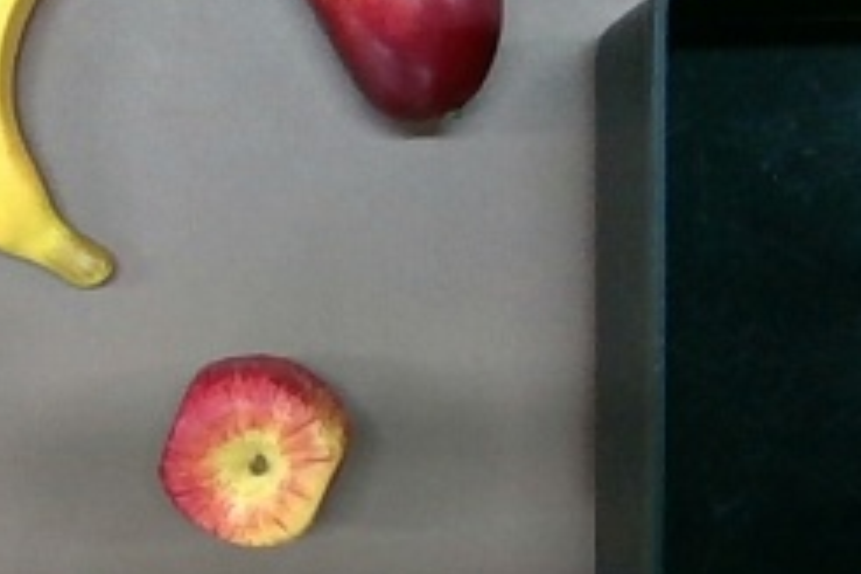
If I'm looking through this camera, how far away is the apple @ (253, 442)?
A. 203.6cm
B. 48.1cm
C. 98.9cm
B
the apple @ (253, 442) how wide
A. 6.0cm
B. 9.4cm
A
